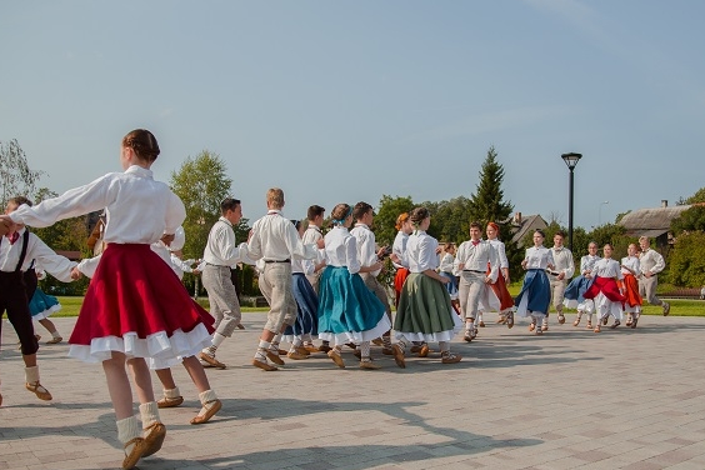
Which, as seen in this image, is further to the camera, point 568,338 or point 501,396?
point 568,338

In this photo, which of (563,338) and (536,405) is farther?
(563,338)

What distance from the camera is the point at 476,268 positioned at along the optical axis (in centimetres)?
1208

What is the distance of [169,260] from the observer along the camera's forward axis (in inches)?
374

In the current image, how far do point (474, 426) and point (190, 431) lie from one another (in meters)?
2.22

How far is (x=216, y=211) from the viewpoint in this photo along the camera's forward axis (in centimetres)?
6572

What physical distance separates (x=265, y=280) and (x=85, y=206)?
4.42 meters

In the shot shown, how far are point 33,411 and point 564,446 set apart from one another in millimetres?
4606

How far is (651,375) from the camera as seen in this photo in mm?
7890

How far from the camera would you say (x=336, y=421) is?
5579 millimetres

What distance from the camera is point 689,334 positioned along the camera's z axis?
13161 millimetres

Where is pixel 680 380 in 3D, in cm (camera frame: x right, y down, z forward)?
(378, 168, 751)

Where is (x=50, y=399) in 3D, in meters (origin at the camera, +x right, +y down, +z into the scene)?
(-2.79, 1.53, 6.46)

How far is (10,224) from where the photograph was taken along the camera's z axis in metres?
4.42

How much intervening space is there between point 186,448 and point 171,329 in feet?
2.95

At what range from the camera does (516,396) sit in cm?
662

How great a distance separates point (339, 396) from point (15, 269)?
3.29m

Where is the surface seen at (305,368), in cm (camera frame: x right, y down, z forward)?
(-60, 174, 885)

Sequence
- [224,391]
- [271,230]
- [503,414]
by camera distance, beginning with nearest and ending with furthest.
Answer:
[503,414], [224,391], [271,230]

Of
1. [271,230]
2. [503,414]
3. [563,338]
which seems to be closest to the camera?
[503,414]

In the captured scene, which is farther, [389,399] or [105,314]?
[389,399]

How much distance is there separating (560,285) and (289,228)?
996 cm

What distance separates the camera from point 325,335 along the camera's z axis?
867 centimetres
